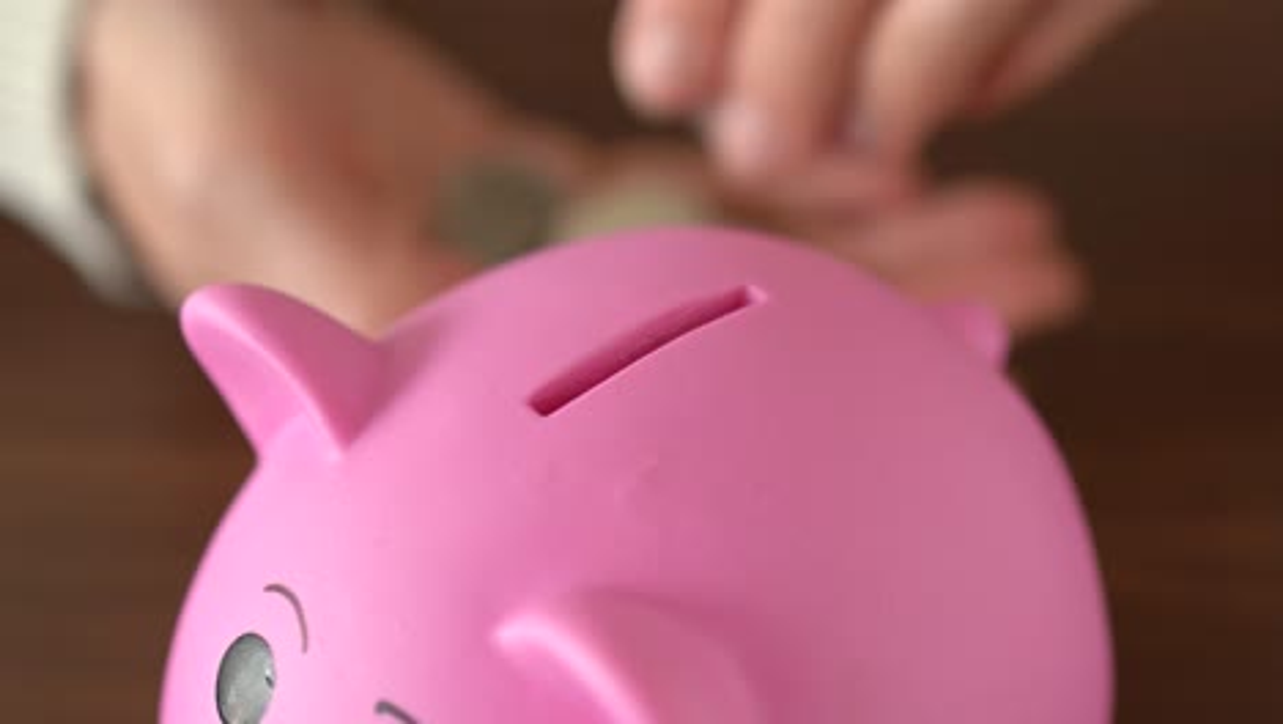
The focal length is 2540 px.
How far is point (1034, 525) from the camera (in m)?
0.290
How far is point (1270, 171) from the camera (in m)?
0.441
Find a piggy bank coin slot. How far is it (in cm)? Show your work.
Position in the image: (640, 346)
Edges: (530, 404), (755, 289)
Apparent span = sqrt((755 - 530)^2 + (404 - 289)^2) = 253 px
Actual span: about 2.9 cm
Distance = focal length * actual span / apparent span = 2540 * 2.9 / 253 = 29.1 cm
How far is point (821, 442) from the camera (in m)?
0.280
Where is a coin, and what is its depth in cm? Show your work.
Position in the image: (631, 209)
Edges: (552, 228), (711, 204)
Apparent span = sqrt((711 - 552)^2 + (228 - 204)^2) = 161 px
Actual span: about 2.6 cm
Distance = focal length * actual span / apparent span = 2540 * 2.6 / 161 = 41.0 cm
